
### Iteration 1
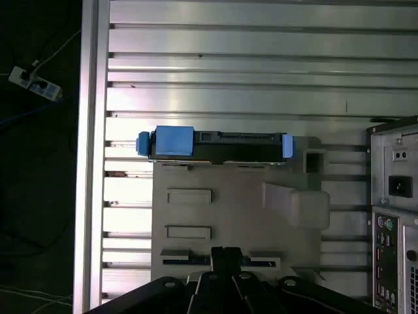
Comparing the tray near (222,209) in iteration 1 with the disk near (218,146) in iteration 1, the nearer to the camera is the disk.

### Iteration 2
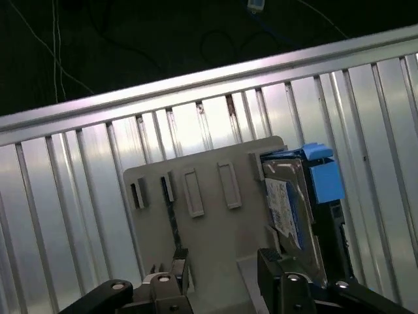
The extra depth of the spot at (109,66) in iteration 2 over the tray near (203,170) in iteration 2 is 82.8 centimetres.
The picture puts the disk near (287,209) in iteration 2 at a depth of 23.4 centimetres.

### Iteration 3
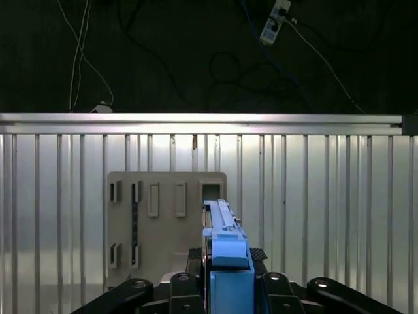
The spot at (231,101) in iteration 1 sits 34.4 centimetres from the camera.
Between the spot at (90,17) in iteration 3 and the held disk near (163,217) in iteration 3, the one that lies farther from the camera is the spot at (90,17) in iteration 3.
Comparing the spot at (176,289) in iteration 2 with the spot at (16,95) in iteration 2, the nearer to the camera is the spot at (176,289) in iteration 2.
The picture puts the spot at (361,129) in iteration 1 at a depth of 34.2 centimetres.
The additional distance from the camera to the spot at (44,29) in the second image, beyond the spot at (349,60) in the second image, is 82.1 centimetres.
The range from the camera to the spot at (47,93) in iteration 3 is 126.8 centimetres.
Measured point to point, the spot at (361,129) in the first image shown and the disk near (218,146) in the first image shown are 25.2 centimetres apart.
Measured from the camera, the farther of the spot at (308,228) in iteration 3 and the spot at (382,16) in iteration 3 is the spot at (382,16) in iteration 3.
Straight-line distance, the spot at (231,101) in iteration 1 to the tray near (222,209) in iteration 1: 14.2 centimetres.
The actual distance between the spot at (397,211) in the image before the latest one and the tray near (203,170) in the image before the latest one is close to 26.3 centimetres.
